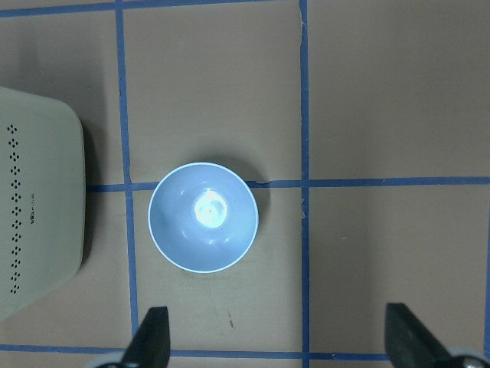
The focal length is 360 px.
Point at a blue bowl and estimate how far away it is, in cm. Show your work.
Location: (203, 214)
Edges: (202, 162), (202, 272)
Span in the image = 272 − 162 = 110 px
Actual span ≈ 13.5 cm
Distance = focal length × actual span / span in the image = 360 × 13.5 / 110 = 44.2 cm
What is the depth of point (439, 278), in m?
0.464
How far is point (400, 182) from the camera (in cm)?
45.6
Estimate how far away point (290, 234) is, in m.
0.476
